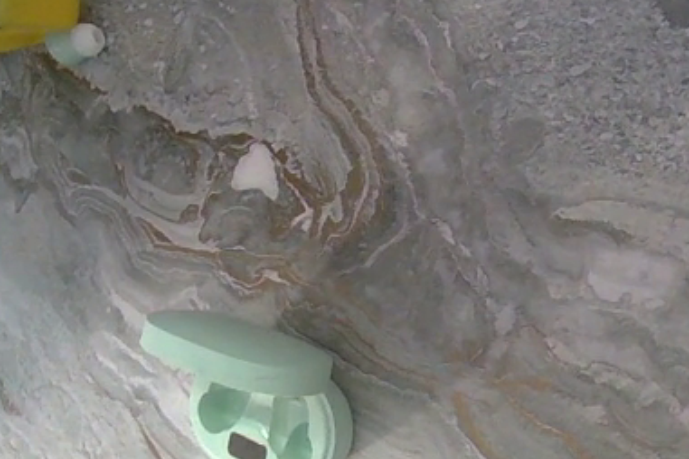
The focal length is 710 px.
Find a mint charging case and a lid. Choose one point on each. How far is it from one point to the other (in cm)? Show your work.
Mint charging case: at (270, 412), depth ≈ 22.1 cm
Lid: at (230, 353), depth ≈ 18.6 cm
Gap in the image plane ≈ 2.1 cm
Depth gap = 22.1 - 18.6 = 3.5 cm
Straight-line distance = √(gap in the image plane² + depth gap²) = √(2.1² + 3.5²) = 4.1 cm
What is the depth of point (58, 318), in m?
0.295
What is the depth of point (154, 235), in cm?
26.8
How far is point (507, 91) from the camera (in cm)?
20.3
